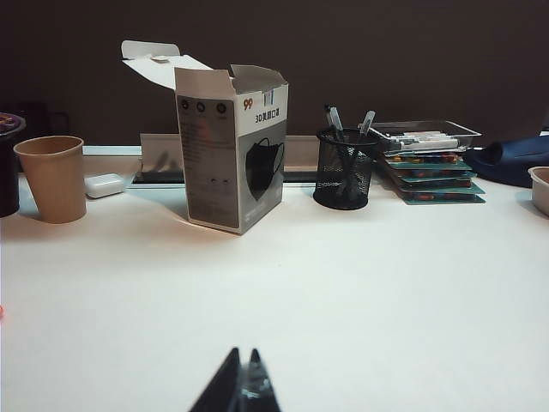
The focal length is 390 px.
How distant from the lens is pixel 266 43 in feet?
2.178

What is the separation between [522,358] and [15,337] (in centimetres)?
41.7

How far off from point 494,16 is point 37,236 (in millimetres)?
785

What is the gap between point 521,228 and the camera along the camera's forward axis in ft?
1.744

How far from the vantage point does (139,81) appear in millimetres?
673

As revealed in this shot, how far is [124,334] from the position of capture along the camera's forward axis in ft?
1.079

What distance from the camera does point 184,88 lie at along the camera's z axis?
426 millimetres

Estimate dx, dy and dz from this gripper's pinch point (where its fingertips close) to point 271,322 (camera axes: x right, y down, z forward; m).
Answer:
(0.000, 0.065, 0.254)

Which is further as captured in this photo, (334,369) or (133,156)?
(133,156)

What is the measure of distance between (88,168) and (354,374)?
0.570 m

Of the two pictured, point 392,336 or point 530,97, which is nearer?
point 392,336

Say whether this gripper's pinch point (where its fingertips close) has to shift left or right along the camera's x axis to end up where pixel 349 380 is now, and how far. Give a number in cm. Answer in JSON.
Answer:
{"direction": "right", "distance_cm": 6.0}

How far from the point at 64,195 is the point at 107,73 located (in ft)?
0.916

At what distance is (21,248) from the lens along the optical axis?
17.28 inches

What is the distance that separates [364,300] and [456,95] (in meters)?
0.533

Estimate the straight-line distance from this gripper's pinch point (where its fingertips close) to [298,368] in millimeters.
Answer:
228

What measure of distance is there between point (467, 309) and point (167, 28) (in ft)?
1.952

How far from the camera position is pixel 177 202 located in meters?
0.562

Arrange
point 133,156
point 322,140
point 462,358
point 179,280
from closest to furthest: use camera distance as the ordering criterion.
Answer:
point 462,358
point 179,280
point 322,140
point 133,156

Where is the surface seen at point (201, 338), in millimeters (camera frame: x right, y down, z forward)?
(-68, 110, 328)

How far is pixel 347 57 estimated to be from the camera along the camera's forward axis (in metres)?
0.687

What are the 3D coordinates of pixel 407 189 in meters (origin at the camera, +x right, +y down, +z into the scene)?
(0.195, -0.028, 0.607)

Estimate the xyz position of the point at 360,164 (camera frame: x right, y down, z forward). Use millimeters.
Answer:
(110, -60, 546)

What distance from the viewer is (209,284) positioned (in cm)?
39.3

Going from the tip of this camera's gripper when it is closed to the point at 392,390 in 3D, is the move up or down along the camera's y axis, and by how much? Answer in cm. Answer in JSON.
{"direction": "down", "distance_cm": 9.7}

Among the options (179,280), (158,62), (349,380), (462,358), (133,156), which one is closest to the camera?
(349,380)

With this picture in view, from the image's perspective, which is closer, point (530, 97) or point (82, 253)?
point (82, 253)
